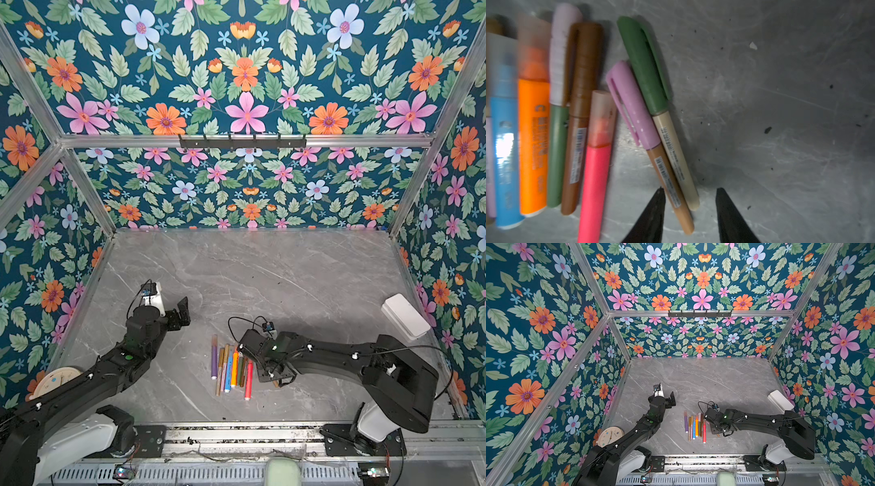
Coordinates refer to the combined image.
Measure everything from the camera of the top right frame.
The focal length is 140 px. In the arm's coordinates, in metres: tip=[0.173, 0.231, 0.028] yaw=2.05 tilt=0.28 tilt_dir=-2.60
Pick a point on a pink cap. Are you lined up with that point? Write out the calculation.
Pink cap: pixel (633, 105)
Going straight down, the gripper lands at: (687, 182)
Error right in the image: about -0.036 m
Error up in the image: about 0.057 m
Image right, in the arm's axes = (cos(yaw), sin(yaw)) = (cos(2.05), sin(2.05)) = (-0.461, 0.887)
Image up, in the arm's axes = (-sin(yaw), cos(yaw)) = (-0.887, -0.461)
Move = error right * image right + error up * image up = -0.036 * (-0.461, 0.887) + 0.057 * (-0.887, -0.461) = (-0.034, -0.058) m
Target = tip + move = (0.173, 0.231) + (-0.034, -0.058) = (0.139, 0.173) m
Distance to move = sqrt((-0.034)^2 + (-0.058)^2) = 0.067 m
Lined up (within 0.02 m)? 0.067 >= 0.02, so no
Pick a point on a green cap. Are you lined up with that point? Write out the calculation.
Green cap: pixel (643, 62)
Going straight down, the gripper lands at: (687, 182)
Error right in the image: about -0.028 m
Error up in the image: about 0.082 m
Image right, in the arm's axes = (cos(yaw), sin(yaw)) = (cos(2.05), sin(2.05)) = (-0.461, 0.887)
Image up, in the arm's axes = (-sin(yaw), cos(yaw)) = (-0.887, -0.461)
Move = error right * image right + error up * image up = -0.028 * (-0.461, 0.887) + 0.082 * (-0.887, -0.461) = (-0.060, -0.063) m
Target = tip + move = (0.173, 0.231) + (-0.060, -0.063) = (0.113, 0.168) m
Distance to move = sqrt((-0.060)^2 + (-0.063)^2) = 0.087 m
Lined up (within 0.02 m)? 0.087 >= 0.02, so no
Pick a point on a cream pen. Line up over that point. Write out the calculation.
Cream pen: pixel (675, 151)
Going straight down, the gripper lands at: (687, 182)
Error right in the image: about -0.009 m
Error up in the image: about 0.025 m
Image right, in the arm's axes = (cos(yaw), sin(yaw)) = (cos(2.05), sin(2.05)) = (-0.461, 0.887)
Image up, in the arm's axes = (-sin(yaw), cos(yaw)) = (-0.887, -0.461)
Move = error right * image right + error up * image up = -0.009 * (-0.461, 0.887) + 0.025 * (-0.887, -0.461) = (-0.018, -0.020) m
Target = tip + move = (0.173, 0.231) + (-0.018, -0.020) = (0.155, 0.211) m
Distance to move = sqrt((-0.018)^2 + (-0.020)^2) = 0.027 m
Lined up before moving (within 0.02 m)? 0.027 >= 0.02, so no
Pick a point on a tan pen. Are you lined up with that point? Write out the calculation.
Tan pen: pixel (664, 172)
Going straight down, the gripper lands at: (687, 182)
Error right in the image: about -0.017 m
Error up in the image: about 0.010 m
Image right, in the arm's axes = (cos(yaw), sin(yaw)) = (cos(2.05), sin(2.05)) = (-0.461, 0.887)
Image up, in the arm's axes = (-sin(yaw), cos(yaw)) = (-0.887, -0.461)
Move = error right * image right + error up * image up = -0.017 * (-0.461, 0.887) + 0.010 * (-0.887, -0.461) = (-0.001, -0.020) m
Target = tip + move = (0.173, 0.231) + (-0.001, -0.020) = (0.172, 0.211) m
Distance to move = sqrt((-0.001)^2 + (-0.020)^2) = 0.02002 m
Lined up (within 0.02 m)? 0.02002 >= 0.02, so no
